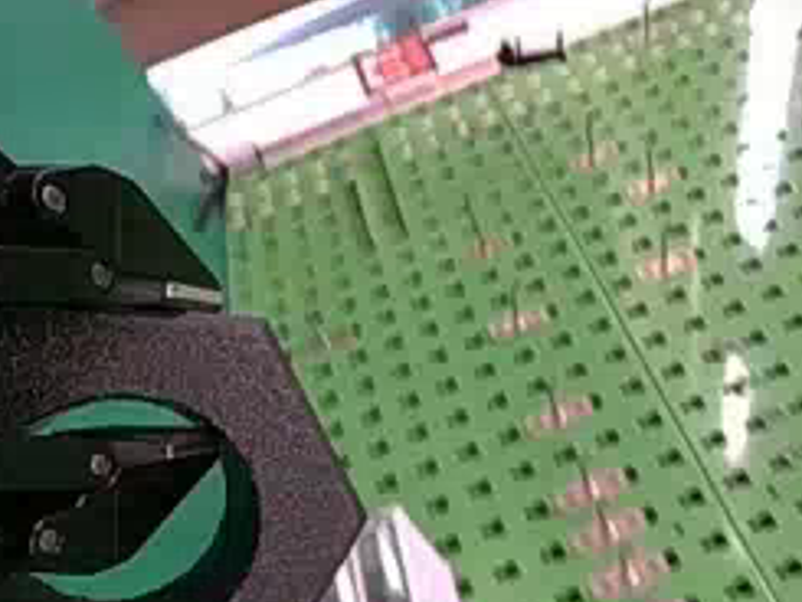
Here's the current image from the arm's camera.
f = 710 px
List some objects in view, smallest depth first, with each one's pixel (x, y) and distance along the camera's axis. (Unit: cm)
small black object: [512, 53]; 106.7 cm
red object: [410, 57]; 155.6 cm

